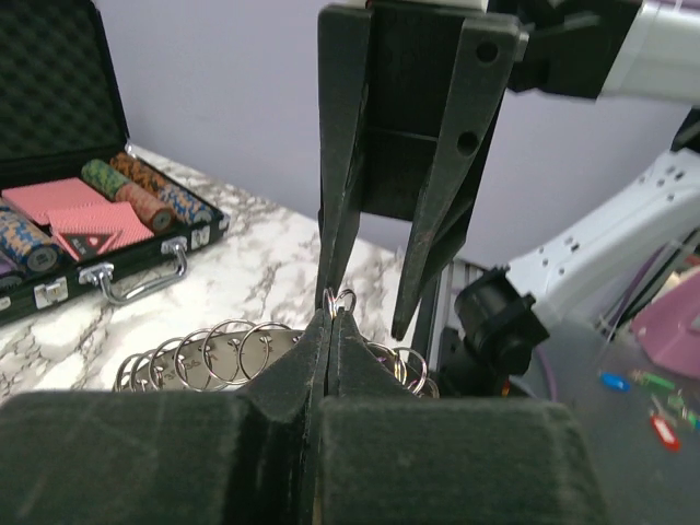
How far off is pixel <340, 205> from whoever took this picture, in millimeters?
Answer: 176 millimeters
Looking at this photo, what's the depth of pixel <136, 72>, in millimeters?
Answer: 734 millimeters
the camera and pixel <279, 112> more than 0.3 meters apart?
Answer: yes
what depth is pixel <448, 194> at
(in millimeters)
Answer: 169 millimeters
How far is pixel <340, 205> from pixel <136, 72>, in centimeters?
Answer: 73.9 centimeters
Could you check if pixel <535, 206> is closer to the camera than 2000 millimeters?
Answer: yes
